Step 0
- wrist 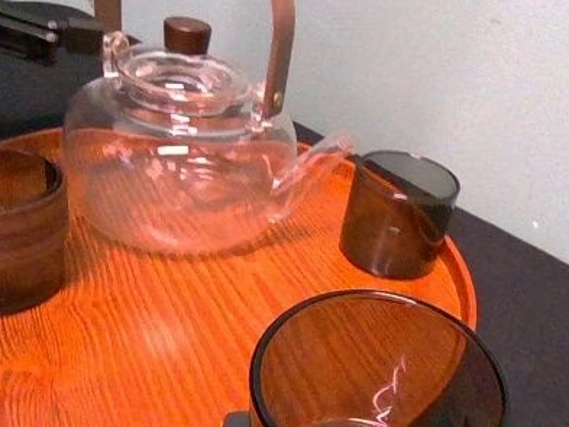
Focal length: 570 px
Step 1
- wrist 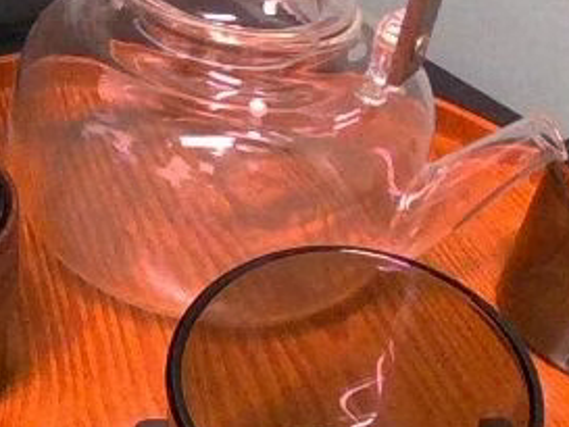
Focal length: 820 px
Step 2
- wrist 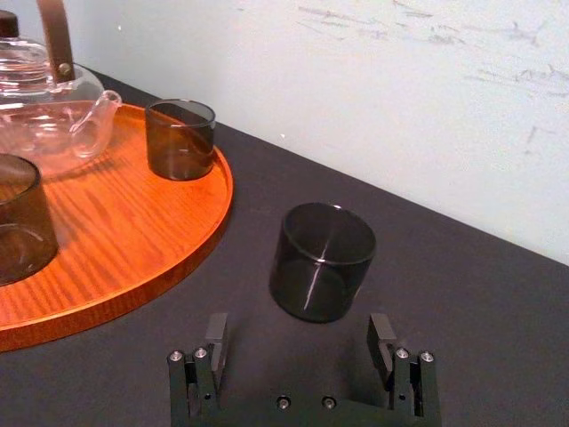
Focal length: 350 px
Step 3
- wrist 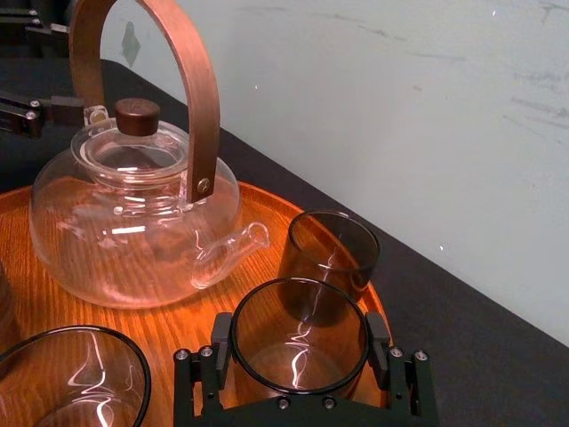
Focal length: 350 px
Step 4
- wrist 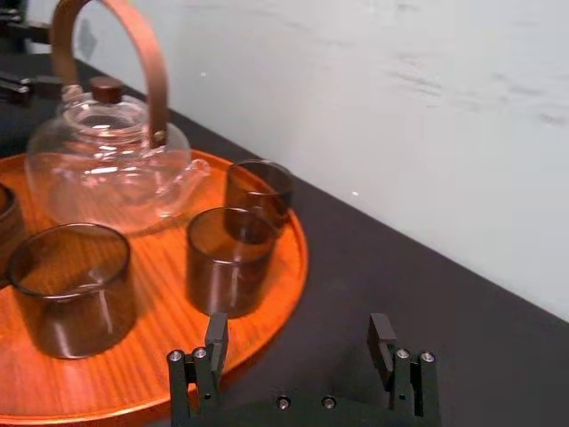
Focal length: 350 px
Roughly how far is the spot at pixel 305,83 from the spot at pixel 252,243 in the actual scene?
24.1 centimeters.

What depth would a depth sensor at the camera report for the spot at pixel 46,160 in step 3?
36.7 centimeters.

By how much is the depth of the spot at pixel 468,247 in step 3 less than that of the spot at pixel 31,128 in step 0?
14.3 centimeters.

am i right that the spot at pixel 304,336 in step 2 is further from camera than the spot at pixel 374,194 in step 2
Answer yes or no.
No.

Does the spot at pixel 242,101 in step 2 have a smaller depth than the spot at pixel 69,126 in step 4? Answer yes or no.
No.

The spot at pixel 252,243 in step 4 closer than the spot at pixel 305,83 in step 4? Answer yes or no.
Yes.

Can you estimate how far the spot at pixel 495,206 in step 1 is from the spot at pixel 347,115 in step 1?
13.9 centimeters.

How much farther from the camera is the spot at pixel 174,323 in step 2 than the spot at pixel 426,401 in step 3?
8.6 centimeters.

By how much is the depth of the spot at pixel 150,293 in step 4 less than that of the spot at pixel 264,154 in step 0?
4.6 centimeters.

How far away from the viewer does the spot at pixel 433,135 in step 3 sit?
32.1 centimeters.

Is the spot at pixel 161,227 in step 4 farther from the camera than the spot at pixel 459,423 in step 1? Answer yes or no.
Yes.

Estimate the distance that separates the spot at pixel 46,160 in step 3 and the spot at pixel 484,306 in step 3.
45.6 centimeters.

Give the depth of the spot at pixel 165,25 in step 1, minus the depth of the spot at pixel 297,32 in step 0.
-35.9 centimeters.

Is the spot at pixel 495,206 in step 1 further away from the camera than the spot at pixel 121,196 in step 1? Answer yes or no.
Yes.

